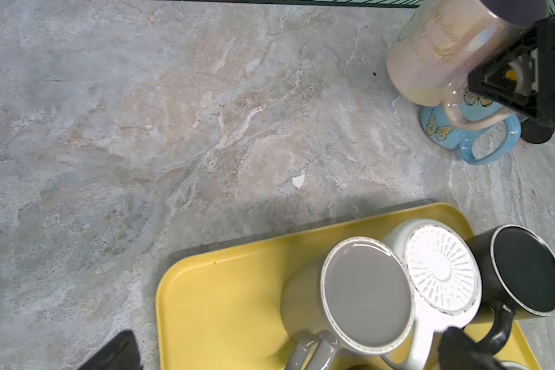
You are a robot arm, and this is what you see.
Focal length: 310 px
Question: Is the gripper going to be short of the grey mug at (347,298) even after moving 5.2 cm in the direction it points? Return a boolean.
Answer: true

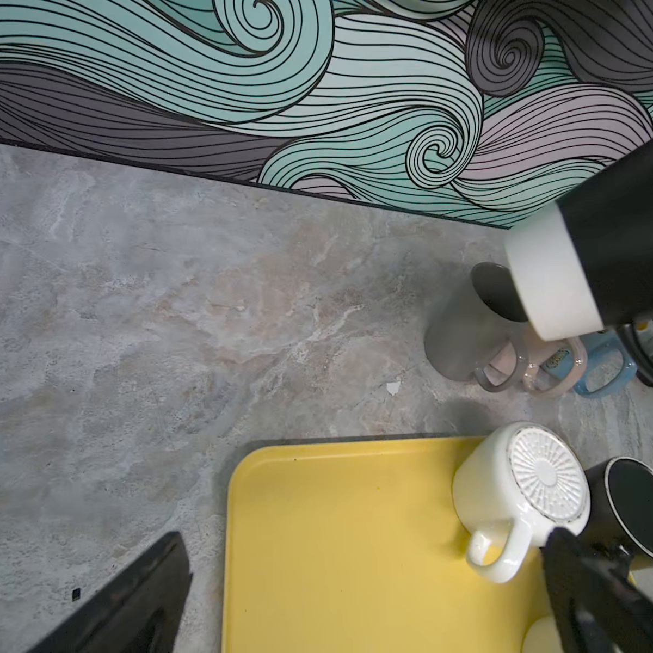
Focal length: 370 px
Question: Is the gripper going to be short of the yellow tray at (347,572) even after moving 27 cm in the direction it points? Return a boolean.
Answer: false

